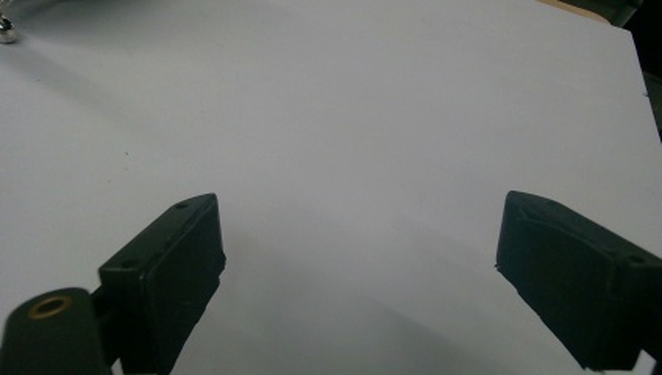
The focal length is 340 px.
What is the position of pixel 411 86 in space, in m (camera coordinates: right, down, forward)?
(0.051, -0.064, 0.215)

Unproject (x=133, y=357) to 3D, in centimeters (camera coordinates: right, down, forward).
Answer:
(-3.6, 3.1, 6.2)

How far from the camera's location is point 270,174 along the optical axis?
0.15 meters

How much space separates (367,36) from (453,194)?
0.469 ft

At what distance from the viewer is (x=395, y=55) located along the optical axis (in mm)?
236

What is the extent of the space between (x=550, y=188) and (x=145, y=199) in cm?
19.6

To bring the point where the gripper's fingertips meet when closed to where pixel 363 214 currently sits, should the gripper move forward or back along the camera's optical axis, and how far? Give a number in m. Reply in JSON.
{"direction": "forward", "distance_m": 0.035}

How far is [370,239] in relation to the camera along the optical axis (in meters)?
0.14

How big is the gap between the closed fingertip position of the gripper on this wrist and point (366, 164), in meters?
0.06

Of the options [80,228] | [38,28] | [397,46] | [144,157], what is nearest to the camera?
[80,228]

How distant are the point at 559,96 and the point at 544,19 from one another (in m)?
0.13

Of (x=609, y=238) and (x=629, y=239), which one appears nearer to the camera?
(x=609, y=238)

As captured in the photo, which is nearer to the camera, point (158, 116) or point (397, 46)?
point (158, 116)

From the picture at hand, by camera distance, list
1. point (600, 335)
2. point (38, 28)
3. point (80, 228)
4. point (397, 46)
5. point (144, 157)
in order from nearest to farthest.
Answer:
point (600, 335)
point (80, 228)
point (144, 157)
point (38, 28)
point (397, 46)

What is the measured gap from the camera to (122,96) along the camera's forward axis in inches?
6.58

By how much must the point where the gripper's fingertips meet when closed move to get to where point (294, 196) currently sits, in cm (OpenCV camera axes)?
(-2.4, -0.3, 3.5)

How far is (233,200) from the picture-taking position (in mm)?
140

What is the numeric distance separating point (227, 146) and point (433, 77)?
0.14m

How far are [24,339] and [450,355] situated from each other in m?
0.12

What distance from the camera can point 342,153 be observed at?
168 mm

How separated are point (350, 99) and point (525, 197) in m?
0.13

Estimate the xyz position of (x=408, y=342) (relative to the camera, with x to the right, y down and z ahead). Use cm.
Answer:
(2.7, 5.4, 11.7)

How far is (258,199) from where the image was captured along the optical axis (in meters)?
0.14

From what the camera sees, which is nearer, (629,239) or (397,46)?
(629,239)

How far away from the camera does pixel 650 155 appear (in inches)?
8.44

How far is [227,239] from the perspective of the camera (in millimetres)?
129

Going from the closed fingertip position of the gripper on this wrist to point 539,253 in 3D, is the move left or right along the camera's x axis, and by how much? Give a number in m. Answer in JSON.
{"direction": "right", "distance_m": 0.040}
